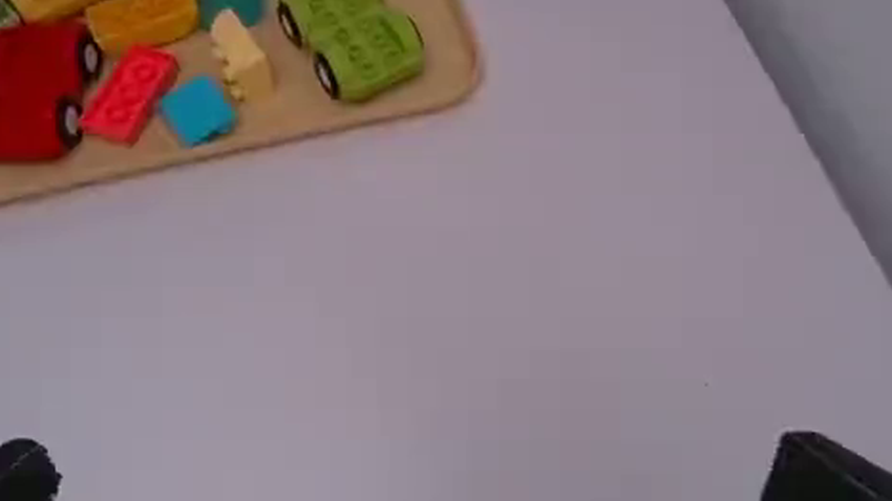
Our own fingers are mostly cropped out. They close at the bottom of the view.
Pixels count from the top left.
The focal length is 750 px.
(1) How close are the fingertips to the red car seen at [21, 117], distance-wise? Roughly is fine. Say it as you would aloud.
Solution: Sixteen inches.
